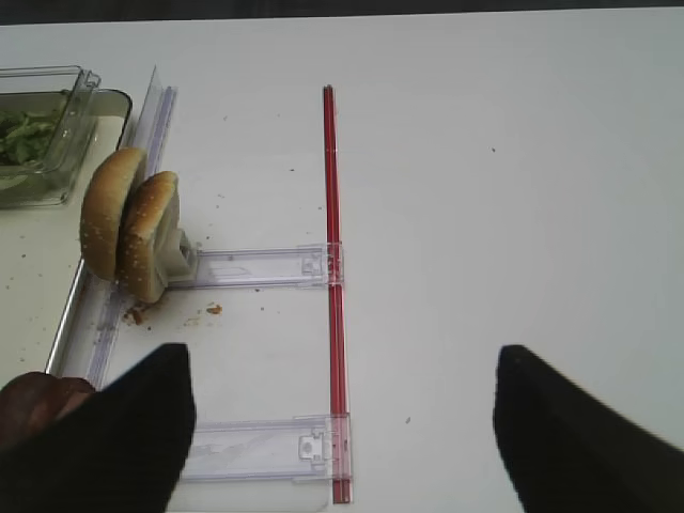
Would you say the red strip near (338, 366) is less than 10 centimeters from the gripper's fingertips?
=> no
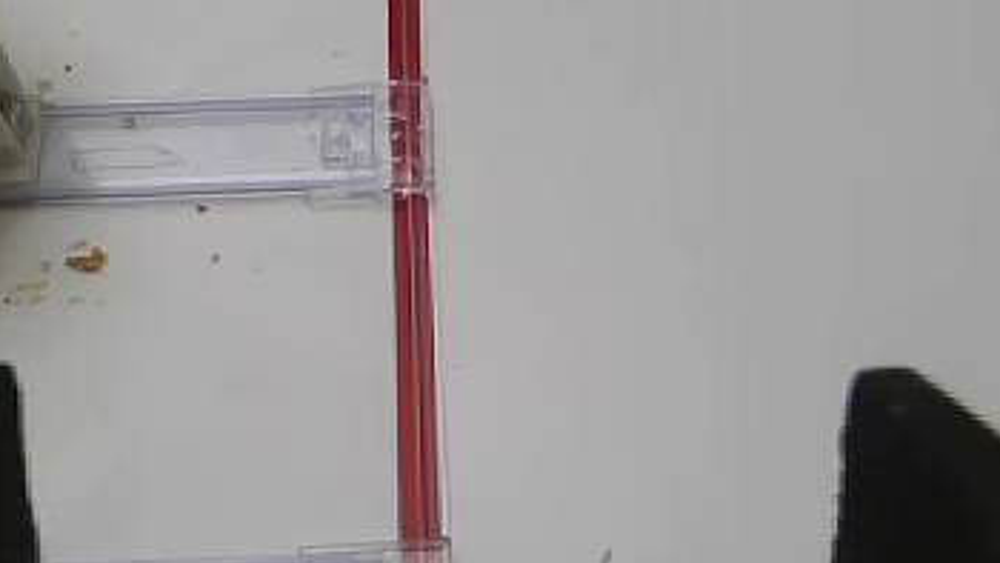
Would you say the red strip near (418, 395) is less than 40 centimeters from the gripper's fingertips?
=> yes
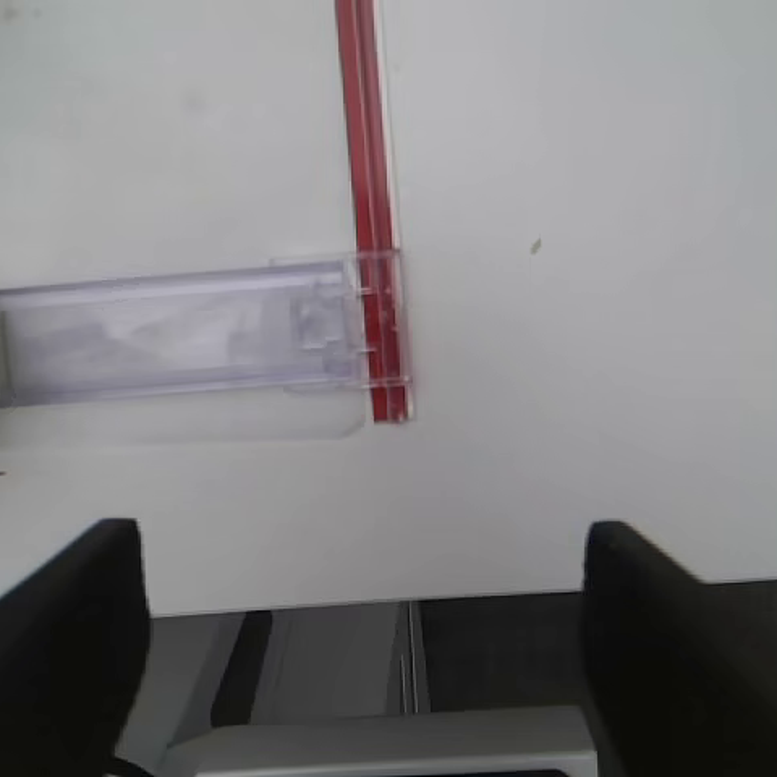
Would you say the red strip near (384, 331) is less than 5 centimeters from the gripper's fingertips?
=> no
